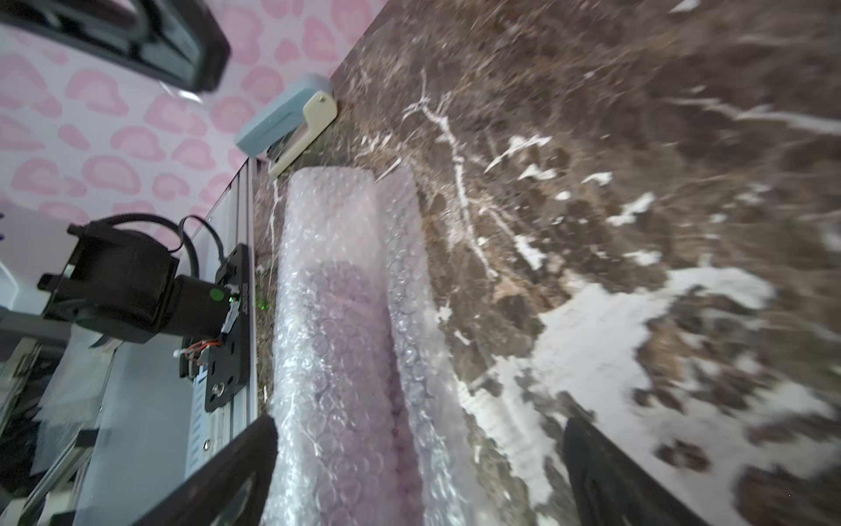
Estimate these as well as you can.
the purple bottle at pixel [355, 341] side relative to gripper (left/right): Left.
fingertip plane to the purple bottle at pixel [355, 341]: 7.0 cm.
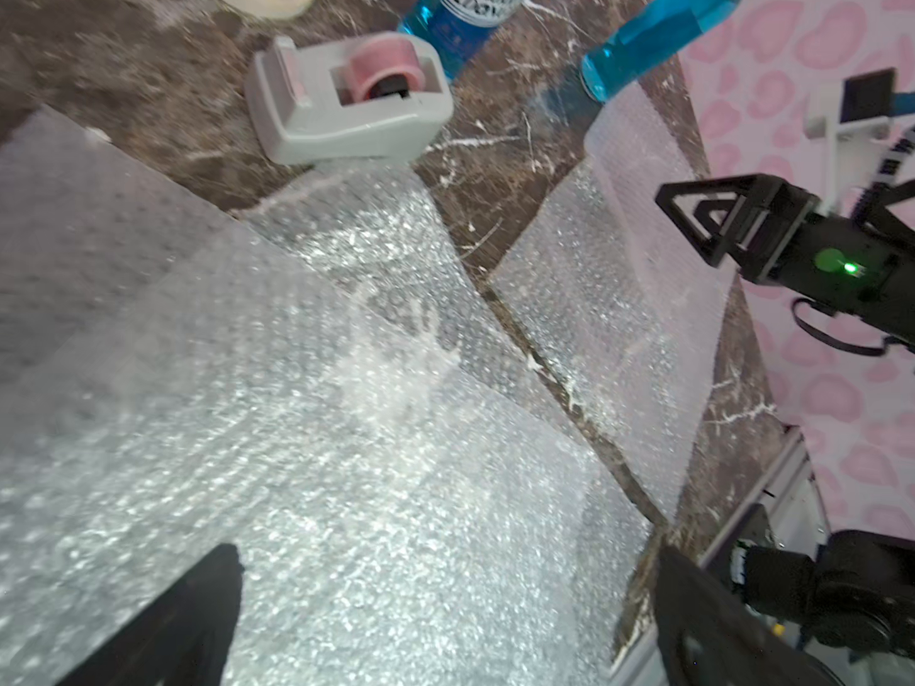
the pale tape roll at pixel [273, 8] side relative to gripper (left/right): Left.
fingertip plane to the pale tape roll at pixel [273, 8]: 24.8 cm.
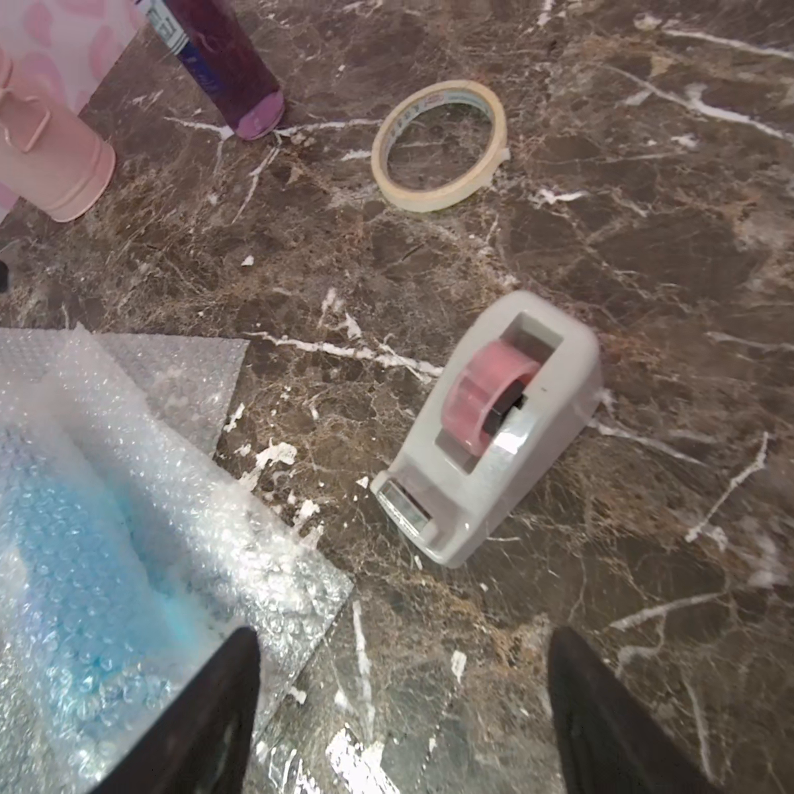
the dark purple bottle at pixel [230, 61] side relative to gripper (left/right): Left.
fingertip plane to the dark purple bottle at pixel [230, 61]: 33.1 cm.
